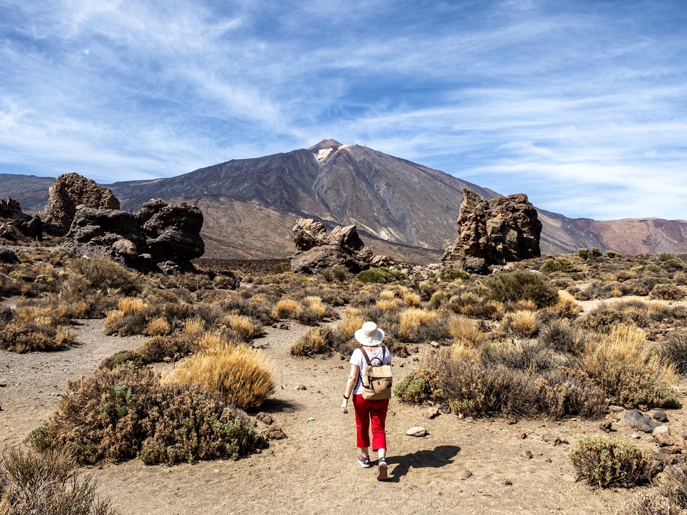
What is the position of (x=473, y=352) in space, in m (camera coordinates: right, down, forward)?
(2.33, 1.70, 6.91)

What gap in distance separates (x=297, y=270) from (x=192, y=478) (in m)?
28.1

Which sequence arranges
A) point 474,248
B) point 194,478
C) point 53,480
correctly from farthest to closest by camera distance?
point 474,248
point 194,478
point 53,480

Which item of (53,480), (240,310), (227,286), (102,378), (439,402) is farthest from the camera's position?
(227,286)

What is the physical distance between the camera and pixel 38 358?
7883 mm

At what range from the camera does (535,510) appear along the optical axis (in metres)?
3.00

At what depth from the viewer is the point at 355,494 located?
3.40 metres

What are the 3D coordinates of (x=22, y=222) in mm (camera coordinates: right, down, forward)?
(-25028, -2735, 29943)

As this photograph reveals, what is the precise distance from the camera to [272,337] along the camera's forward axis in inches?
421

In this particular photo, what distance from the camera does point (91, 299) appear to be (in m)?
13.0

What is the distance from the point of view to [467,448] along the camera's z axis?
4206 millimetres

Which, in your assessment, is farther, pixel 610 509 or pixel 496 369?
pixel 496 369

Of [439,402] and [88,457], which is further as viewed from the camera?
[439,402]

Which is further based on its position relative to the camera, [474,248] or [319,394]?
[474,248]

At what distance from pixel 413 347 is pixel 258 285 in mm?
16434

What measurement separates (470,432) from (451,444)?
0.43m

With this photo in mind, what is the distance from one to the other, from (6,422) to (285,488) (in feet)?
12.9

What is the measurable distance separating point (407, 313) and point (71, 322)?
31.5 feet

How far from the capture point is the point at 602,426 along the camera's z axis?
438 cm

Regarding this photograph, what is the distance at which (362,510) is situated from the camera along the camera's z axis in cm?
315

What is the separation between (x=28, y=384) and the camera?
250 inches

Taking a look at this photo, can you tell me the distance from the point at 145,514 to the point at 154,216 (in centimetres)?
2662

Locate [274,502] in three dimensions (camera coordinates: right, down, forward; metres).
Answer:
(-0.59, 2.12, 3.33)
